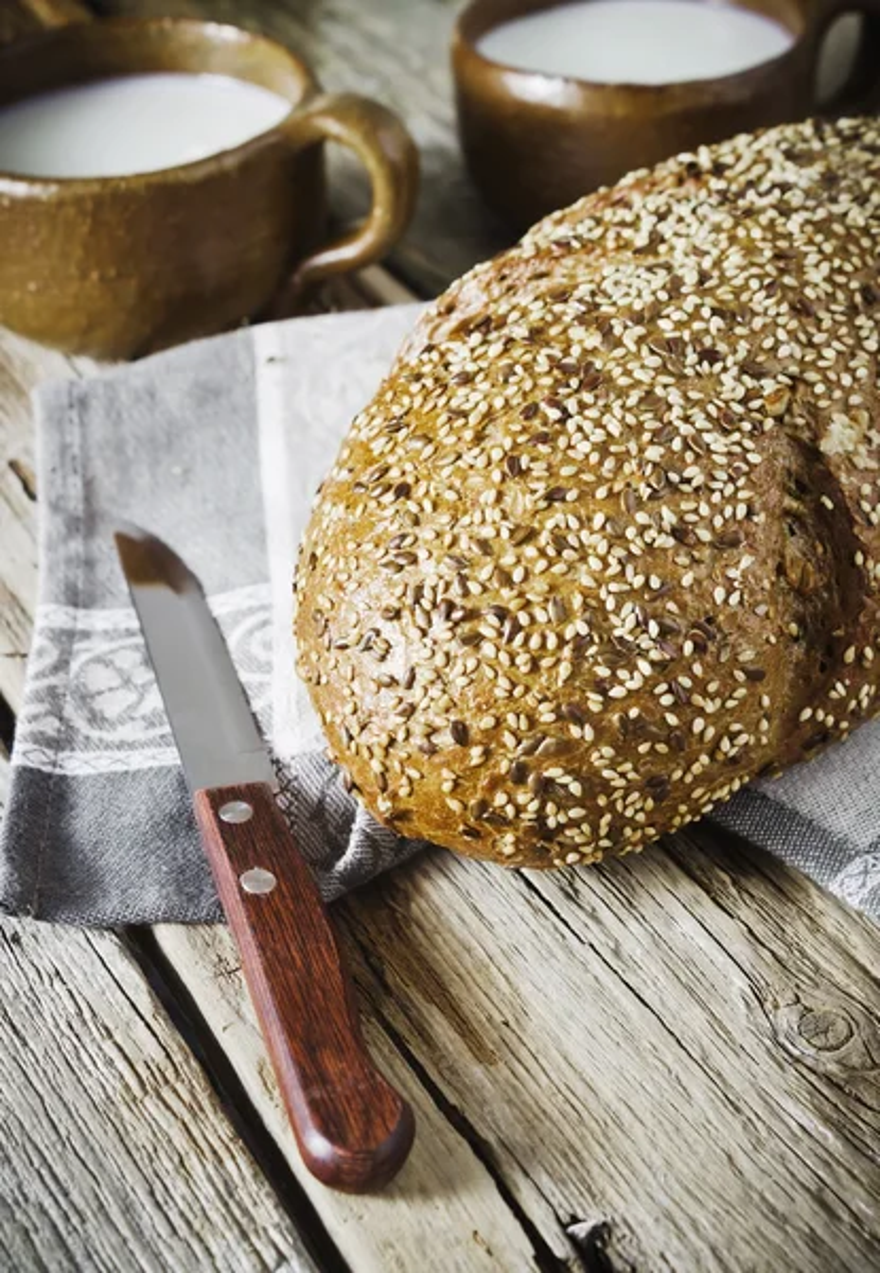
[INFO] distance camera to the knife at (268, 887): 56 cm
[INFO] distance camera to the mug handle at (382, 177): 73 cm
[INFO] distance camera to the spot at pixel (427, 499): 57 cm
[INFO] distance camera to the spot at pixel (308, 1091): 52 cm
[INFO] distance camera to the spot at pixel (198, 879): 59 cm
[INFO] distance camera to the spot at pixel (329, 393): 71 cm
